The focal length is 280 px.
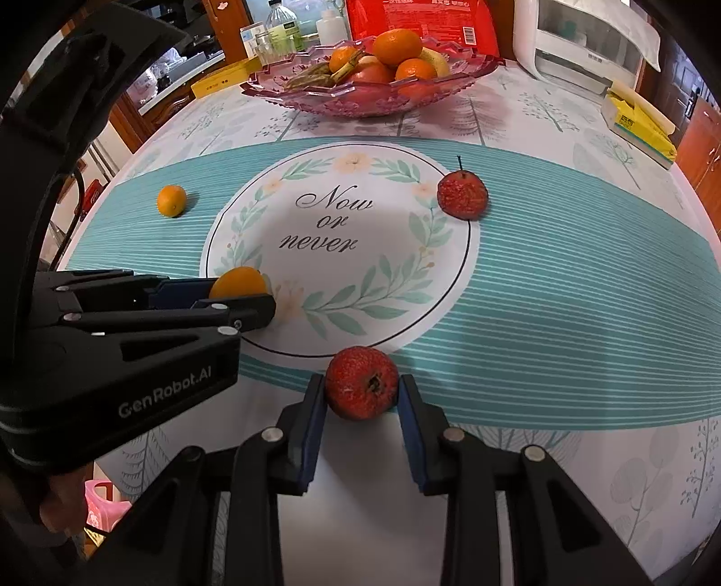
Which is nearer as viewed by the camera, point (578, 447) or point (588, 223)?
point (578, 447)

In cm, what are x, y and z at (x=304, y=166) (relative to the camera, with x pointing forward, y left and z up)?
(21.4, 5.0, 12.6)

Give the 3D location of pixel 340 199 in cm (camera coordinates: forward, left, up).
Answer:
(18.9, 1.5, 8.1)

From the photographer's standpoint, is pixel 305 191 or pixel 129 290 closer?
pixel 129 290

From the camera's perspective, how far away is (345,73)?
18.0 cm

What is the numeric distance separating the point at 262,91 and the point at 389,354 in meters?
0.23

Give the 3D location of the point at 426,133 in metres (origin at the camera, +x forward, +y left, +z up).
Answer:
(0.217, -0.062, 0.167)

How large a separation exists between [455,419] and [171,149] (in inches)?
20.51

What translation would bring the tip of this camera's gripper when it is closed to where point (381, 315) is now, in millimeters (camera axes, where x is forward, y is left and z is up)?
(18, -9, 34)

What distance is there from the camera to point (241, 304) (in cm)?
12.4

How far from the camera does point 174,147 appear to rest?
0.32 metres

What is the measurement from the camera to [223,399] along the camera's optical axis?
138mm

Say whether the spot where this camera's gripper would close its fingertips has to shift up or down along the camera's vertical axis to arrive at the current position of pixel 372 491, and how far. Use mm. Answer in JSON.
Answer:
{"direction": "down", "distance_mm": 49}

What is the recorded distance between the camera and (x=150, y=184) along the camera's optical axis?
0.902 feet

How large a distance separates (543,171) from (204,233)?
0.30 metres

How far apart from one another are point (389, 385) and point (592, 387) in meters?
0.12

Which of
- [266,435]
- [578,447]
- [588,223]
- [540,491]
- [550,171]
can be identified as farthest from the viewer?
[550,171]

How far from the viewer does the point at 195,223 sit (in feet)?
0.68

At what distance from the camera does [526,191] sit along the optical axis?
172 mm

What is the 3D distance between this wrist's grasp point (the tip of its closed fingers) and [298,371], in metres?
0.04

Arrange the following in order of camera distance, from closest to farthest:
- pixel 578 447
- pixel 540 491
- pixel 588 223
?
pixel 540 491 < pixel 578 447 < pixel 588 223

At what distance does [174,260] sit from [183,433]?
5.59 inches

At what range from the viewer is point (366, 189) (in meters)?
0.19

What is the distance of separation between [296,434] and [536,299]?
14.3 cm

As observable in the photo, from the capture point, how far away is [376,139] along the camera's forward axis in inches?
8.64

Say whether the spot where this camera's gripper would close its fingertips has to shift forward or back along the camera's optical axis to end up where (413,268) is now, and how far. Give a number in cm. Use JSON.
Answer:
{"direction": "forward", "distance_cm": 2.7}
